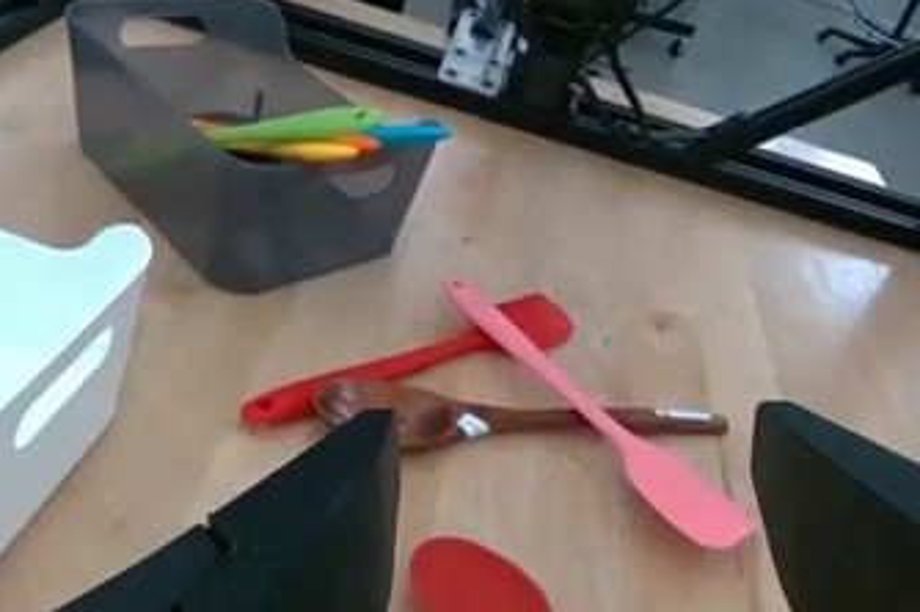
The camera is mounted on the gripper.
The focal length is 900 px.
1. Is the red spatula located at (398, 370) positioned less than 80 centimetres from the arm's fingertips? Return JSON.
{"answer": true}
